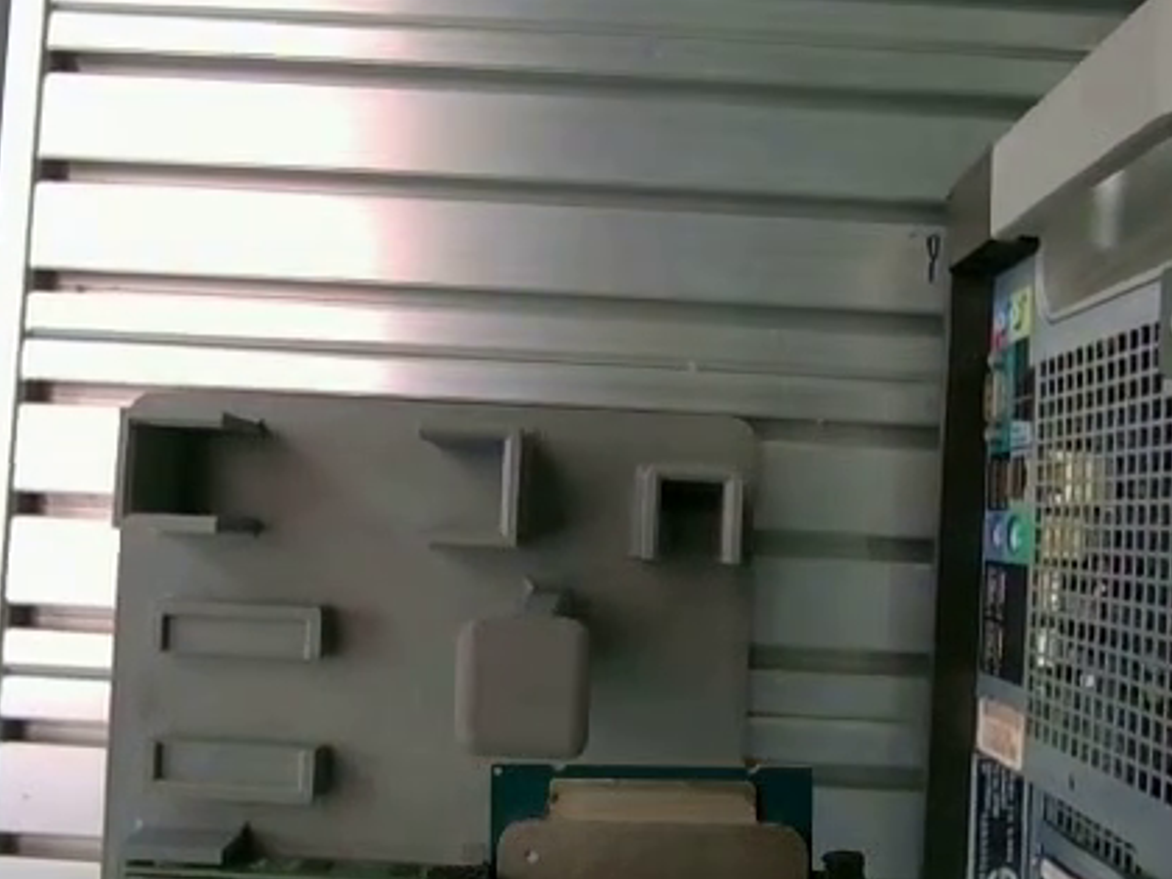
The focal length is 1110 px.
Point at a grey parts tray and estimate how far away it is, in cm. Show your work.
Pixel: (380, 595)
Opposite edges: (115, 691), (743, 715)
Apparent size = √((743 − 115)² + (715 − 691)²) = 628 px
Actual size ≈ 21.6 cm
Distance from the camera = focal length × actual size ÷ apparent size = 1110 × 21.6 ÷ 628 = 38.2 cm
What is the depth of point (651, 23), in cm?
39.6
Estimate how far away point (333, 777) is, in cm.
37.8
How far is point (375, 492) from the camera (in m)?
0.383
